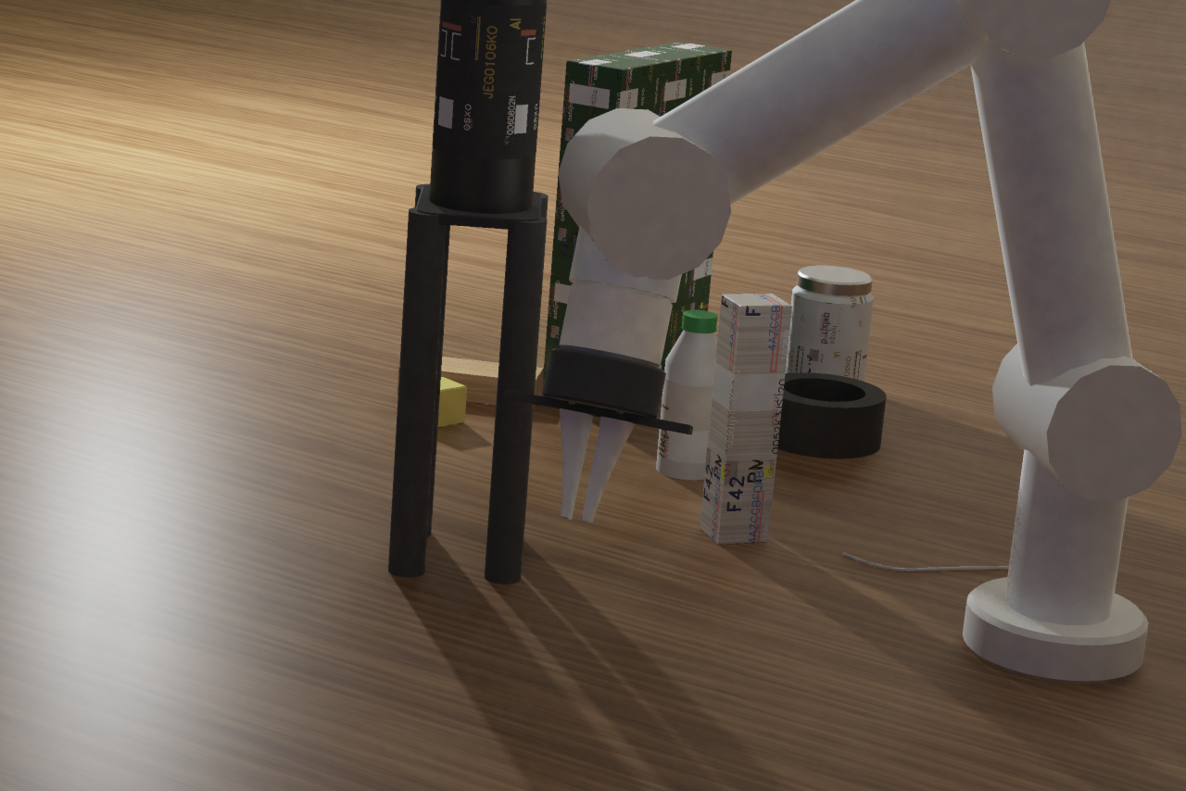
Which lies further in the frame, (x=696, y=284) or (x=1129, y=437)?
(x=696, y=284)

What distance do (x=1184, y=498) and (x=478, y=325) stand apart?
0.77m

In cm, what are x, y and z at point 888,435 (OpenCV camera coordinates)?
(27.5, 3.8, 227.8)

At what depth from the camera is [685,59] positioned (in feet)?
7.57

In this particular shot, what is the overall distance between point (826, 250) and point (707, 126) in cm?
141.9

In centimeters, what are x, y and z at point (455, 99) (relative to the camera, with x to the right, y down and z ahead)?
(-9.8, -21.1, 174.4)

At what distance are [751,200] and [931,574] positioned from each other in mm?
1455

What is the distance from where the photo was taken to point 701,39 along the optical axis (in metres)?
4.86

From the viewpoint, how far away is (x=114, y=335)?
240.6cm

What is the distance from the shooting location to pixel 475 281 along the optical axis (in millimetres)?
2743

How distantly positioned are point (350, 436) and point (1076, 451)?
720 millimetres

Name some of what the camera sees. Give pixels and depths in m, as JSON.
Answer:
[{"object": "jar", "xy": [830, 321], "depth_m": 2.344}]

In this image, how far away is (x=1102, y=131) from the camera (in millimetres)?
4128

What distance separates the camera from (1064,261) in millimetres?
1653

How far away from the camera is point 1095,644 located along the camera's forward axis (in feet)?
5.61

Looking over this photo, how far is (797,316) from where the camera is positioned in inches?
93.03

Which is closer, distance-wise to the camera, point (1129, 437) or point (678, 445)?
point (1129, 437)

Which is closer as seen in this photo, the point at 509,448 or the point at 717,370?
the point at 509,448
